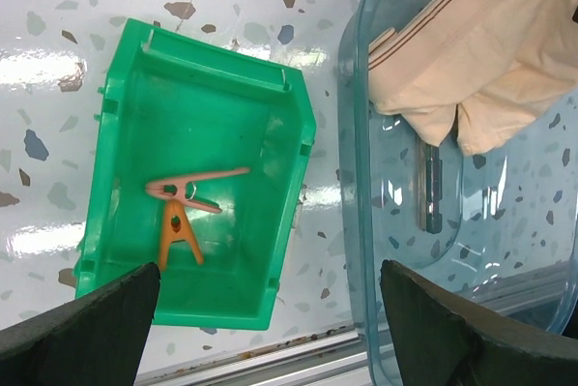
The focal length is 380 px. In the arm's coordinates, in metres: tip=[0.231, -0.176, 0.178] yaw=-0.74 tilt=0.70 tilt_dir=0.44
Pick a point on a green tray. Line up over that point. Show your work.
Green tray: at (191, 105)
Spot straight below the gripper: (215, 196)
Error right in the picture ≈ -0.015 m
Error up in the picture ≈ 0.069 m
Picture right, in the arm's axes = (cos(yaw), sin(yaw)) = (cos(-0.74), sin(-0.74)) = (0.738, -0.674)
Picture up, in the arm's axes = (-sin(yaw), cos(yaw)) = (0.674, 0.738)
Move = error right × picture right + error up × picture up = -0.015 × (0.738, -0.674) + 0.069 × (0.674, 0.738) = (0.035, 0.061) m
New position = tip + move = (0.231, -0.176) + (0.035, 0.061) = (0.266, -0.115) m
Length of the move = √(0.035² + 0.061²) = 0.070 m
Lined up already (within 0.02 m)? 0.070 ≥ 0.02, so no
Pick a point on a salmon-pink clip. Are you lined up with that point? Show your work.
Salmon-pink clip: at (159, 188)
Spot straight below the gripper: (215, 196)
Error right in the picture ≈ -0.041 m
Error up in the picture ≈ 0.010 m
Picture right, in the arm's axes = (cos(yaw), sin(yaw)) = (cos(-0.74), sin(-0.74)) = (0.738, -0.674)
Picture up, in the arm's axes = (-sin(yaw), cos(yaw)) = (0.674, 0.738)
Move = error right × picture right + error up × picture up = -0.041 × (0.738, -0.674) + 0.010 × (0.674, 0.738) = (-0.024, 0.035) m
New position = tip + move = (0.231, -0.176) + (-0.024, 0.035) = (0.207, -0.141) m
Length of the move = √((-0.024)² + 0.035²) = 0.042 m
Lined up (within 0.02 m)? 0.042 ≥ 0.02, so no
